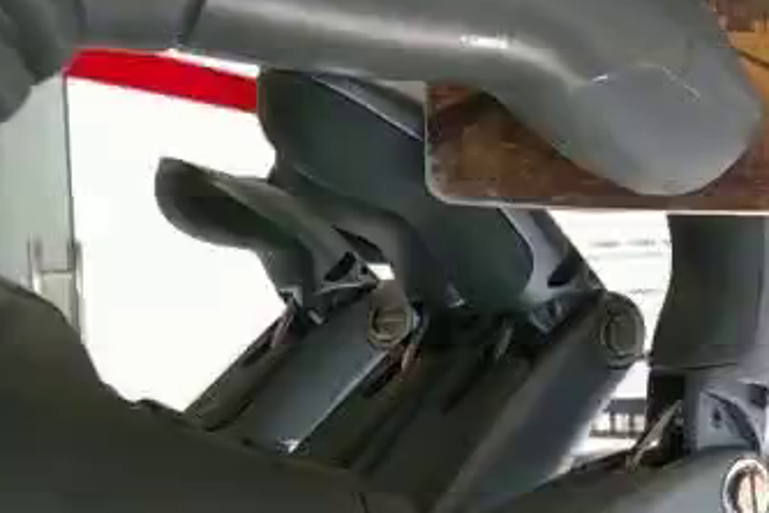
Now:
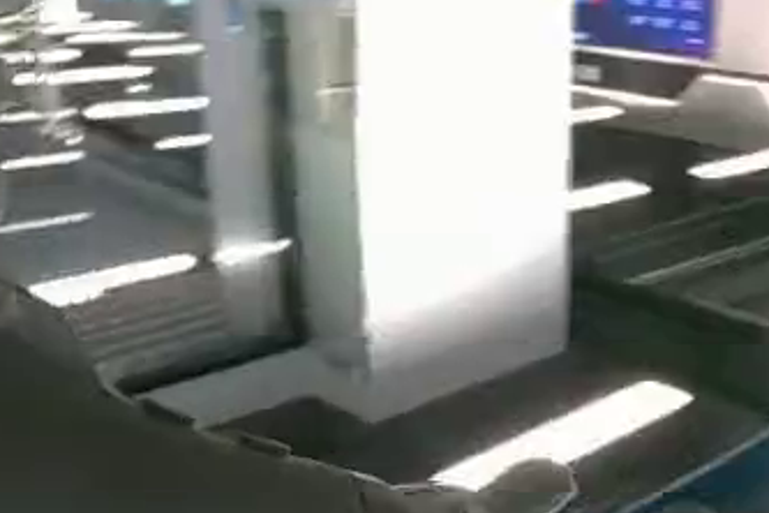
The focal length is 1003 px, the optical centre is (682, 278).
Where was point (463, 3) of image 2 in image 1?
[203, 376]
